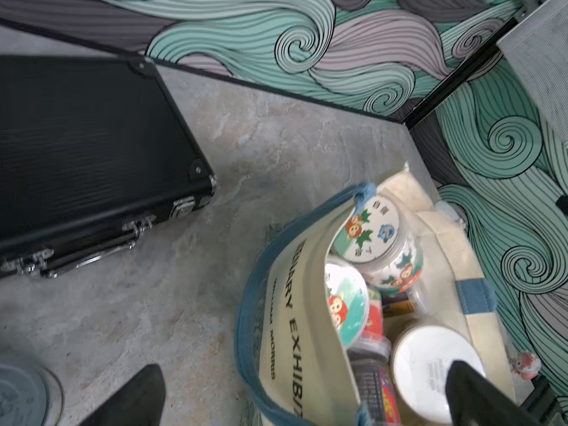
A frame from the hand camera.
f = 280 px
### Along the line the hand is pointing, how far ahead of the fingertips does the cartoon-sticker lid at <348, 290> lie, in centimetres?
13.8 centimetres.

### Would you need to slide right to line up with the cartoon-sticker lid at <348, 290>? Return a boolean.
True

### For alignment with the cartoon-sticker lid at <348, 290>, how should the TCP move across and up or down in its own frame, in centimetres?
3.9 centimetres right, 9.0 centimetres down.

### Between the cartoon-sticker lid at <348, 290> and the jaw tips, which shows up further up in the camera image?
The cartoon-sticker lid at <348, 290>.

